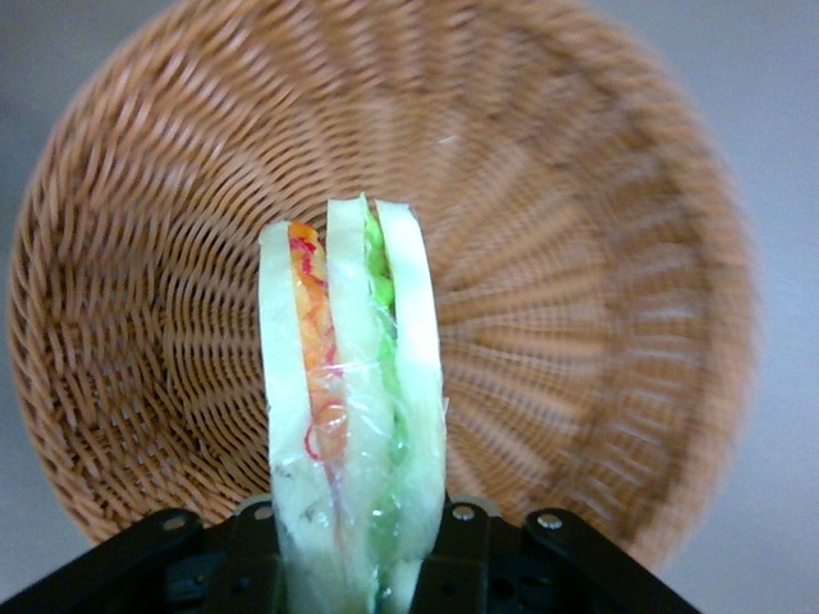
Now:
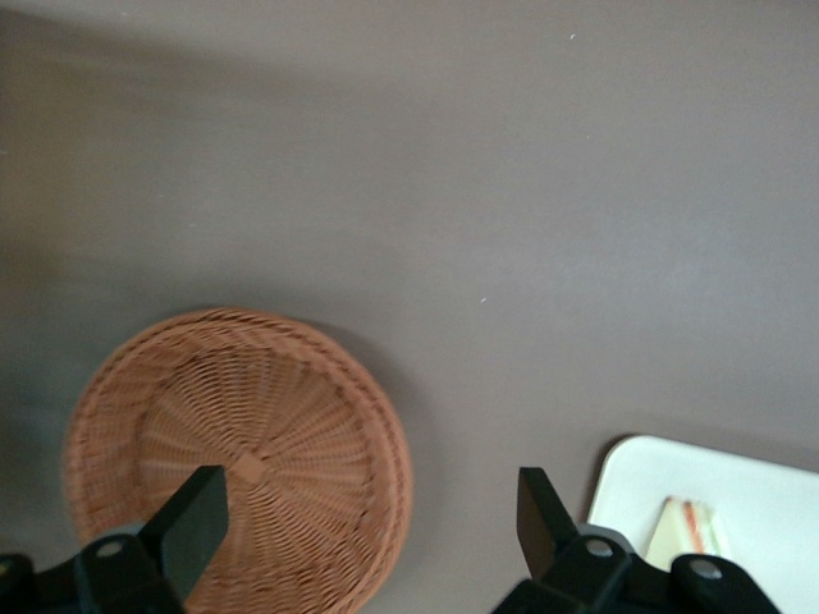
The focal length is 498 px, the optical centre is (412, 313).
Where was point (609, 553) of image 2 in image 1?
on the gripper
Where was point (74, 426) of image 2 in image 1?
[75, 131]
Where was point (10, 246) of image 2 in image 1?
out of view
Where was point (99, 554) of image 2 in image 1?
on the gripper
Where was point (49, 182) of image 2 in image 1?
out of view
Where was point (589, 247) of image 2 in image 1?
out of view
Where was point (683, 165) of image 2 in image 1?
out of view
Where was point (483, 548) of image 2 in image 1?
[724, 586]
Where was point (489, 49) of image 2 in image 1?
out of view
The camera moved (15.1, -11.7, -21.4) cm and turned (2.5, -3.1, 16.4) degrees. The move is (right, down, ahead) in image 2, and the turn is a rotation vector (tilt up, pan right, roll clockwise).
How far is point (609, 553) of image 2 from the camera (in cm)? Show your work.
In image 1: it moves with the camera, so can't triangulate
Depth by eye ≈ 10.2 cm
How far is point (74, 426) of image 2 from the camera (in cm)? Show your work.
In image 1: (75, 131)
Lens distortion: small
With the camera's turn undone = (75, 131) rotated by (-2.5, 3.1, -16.4) degrees = (83, 254)
Disparity in y = 254 - 426 = -172 px
Pixels from centre = 254 - 313 = -59 px
Depth = (focal length × move down - pixels from centre × move ahead) / disparity = (498 × (-11.7) - (-59) × (-21.4)) / (-172) = (-5826.6 - 1262.6) / (-172) = -7089.2 / (-172) = 41.2 cm
